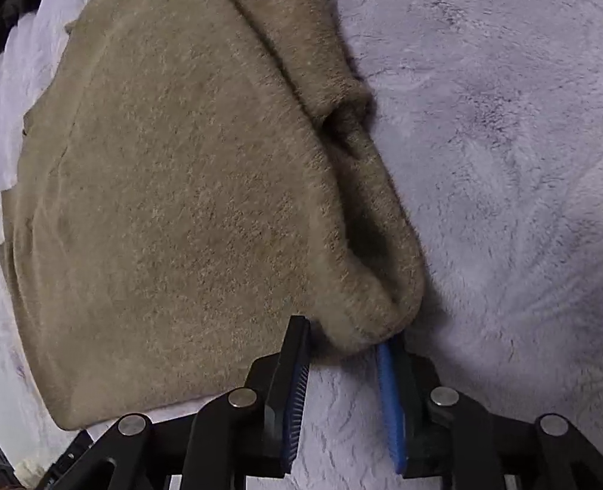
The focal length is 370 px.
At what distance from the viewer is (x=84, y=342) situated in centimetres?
25.0

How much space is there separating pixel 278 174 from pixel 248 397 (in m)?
0.080

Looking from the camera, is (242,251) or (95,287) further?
(95,287)

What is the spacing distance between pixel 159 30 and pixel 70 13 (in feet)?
0.662

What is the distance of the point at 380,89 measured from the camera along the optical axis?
0.116 metres

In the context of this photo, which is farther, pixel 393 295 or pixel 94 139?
pixel 94 139

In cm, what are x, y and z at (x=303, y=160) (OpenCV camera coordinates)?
(0.1, -2.8, 12.1)

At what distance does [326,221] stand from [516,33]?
0.088 metres

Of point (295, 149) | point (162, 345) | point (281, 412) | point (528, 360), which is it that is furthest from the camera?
point (162, 345)

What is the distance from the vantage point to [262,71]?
0.128 m

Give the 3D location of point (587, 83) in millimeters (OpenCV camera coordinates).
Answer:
(84, -48, 77)

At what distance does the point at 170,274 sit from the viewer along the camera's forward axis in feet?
0.576

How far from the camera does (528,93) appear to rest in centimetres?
8.8

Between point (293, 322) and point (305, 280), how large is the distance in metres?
0.019

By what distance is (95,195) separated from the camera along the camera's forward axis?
209 millimetres

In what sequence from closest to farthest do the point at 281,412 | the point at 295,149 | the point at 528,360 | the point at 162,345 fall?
the point at 281,412 → the point at 528,360 → the point at 295,149 → the point at 162,345

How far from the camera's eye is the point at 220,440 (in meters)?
0.067

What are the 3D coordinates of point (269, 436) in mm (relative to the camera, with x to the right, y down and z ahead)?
(-8, 42, 73)

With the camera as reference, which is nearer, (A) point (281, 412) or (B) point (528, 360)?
(A) point (281, 412)

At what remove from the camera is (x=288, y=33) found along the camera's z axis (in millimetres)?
125

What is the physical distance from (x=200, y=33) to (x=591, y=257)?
180 mm

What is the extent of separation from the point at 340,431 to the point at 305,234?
84 millimetres

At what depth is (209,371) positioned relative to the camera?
0.168m
